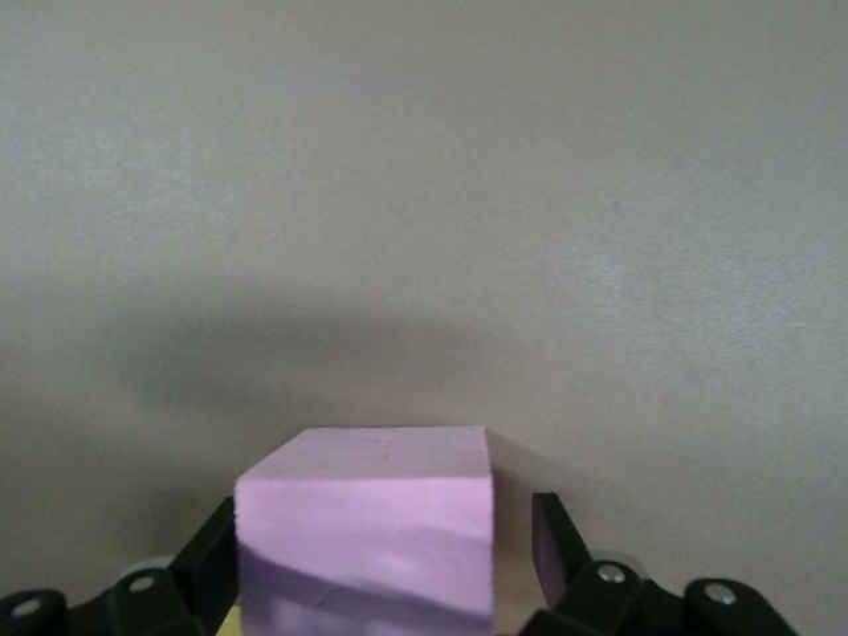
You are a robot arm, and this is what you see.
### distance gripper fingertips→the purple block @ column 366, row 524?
4.0 cm.

